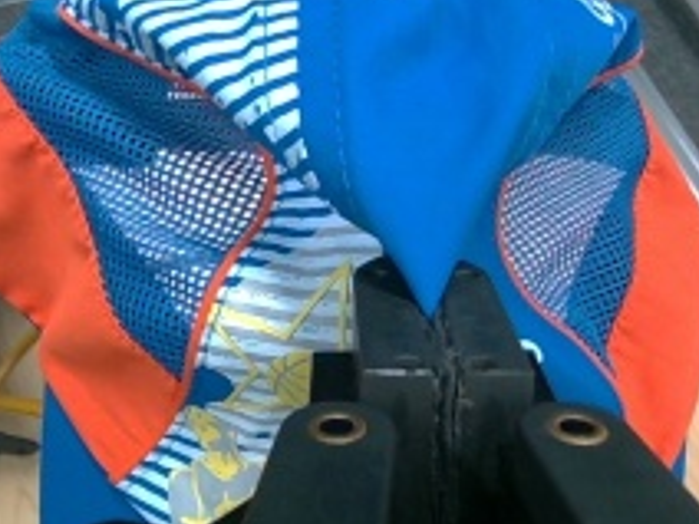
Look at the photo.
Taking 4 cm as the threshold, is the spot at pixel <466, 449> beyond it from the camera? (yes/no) yes
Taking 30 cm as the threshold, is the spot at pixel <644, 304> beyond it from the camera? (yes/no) no
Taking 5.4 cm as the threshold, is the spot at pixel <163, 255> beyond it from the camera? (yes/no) yes
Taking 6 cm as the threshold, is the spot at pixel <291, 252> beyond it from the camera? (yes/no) yes
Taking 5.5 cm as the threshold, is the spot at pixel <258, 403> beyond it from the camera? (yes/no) yes
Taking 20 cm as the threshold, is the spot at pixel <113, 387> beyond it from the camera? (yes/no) no
